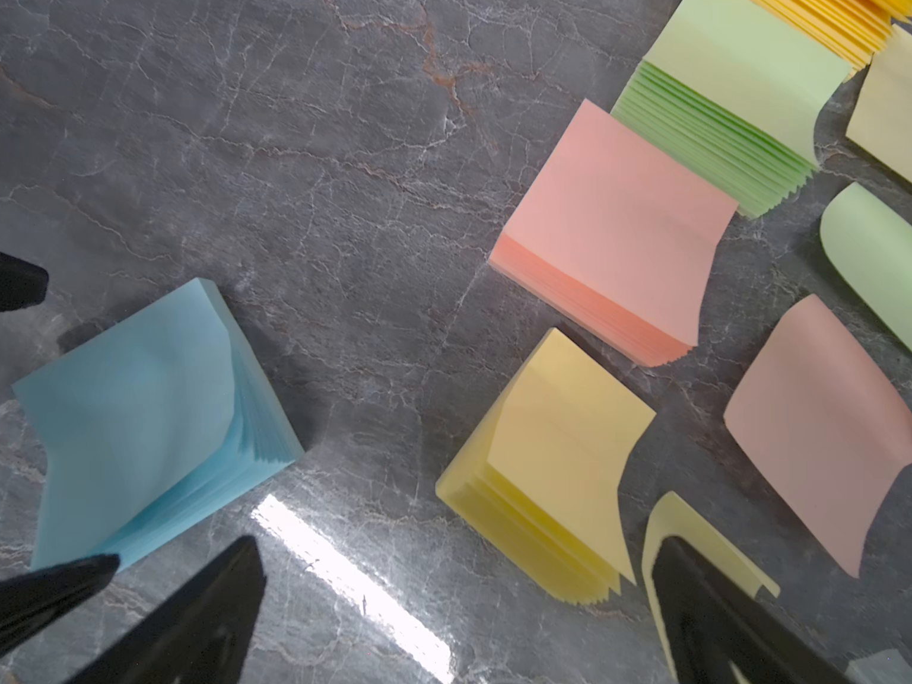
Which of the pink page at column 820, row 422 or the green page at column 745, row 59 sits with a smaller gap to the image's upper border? the green page
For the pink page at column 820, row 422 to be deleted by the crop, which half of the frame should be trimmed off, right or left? right
